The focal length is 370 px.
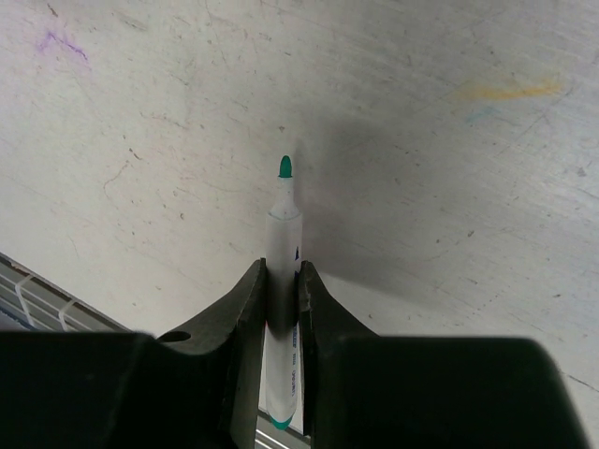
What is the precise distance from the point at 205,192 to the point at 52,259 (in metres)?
0.164

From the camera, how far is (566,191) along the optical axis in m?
0.100

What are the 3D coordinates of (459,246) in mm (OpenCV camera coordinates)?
(53, 6, 122)

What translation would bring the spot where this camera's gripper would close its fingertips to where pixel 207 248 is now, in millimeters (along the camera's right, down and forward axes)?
(-38, -8, 26)

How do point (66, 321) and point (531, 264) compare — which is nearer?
point (531, 264)

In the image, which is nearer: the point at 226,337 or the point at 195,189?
the point at 226,337

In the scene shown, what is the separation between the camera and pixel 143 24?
0.122 meters

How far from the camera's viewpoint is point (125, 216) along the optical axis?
0.187m

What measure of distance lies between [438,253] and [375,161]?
39 mm

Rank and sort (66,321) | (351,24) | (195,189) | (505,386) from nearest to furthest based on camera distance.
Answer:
1. (505,386)
2. (351,24)
3. (195,189)
4. (66,321)

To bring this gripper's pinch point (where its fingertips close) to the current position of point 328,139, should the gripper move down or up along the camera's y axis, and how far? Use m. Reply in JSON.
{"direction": "up", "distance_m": 0.046}

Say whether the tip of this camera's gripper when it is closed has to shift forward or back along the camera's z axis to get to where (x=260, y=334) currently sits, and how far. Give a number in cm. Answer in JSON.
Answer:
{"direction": "back", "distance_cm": 3.4}

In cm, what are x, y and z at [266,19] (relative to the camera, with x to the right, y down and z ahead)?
(-1.0, -6.1, 10.6)

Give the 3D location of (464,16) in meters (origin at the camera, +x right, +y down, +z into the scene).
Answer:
(0.040, -0.051, 0.087)

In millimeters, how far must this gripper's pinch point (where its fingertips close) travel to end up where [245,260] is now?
27

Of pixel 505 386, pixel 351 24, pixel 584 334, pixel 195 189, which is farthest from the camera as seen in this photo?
pixel 195 189

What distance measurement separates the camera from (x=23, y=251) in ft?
0.853

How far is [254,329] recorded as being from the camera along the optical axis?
98 millimetres

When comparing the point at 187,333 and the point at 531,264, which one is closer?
the point at 187,333

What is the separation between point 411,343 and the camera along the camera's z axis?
34mm

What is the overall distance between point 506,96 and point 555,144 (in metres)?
0.018

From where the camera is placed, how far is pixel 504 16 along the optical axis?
84 mm

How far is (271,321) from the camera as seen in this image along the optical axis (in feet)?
0.456

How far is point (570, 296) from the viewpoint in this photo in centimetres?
11.6

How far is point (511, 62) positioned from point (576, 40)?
1.3 centimetres

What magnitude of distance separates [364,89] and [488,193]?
0.048 m

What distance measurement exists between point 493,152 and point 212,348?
90 millimetres
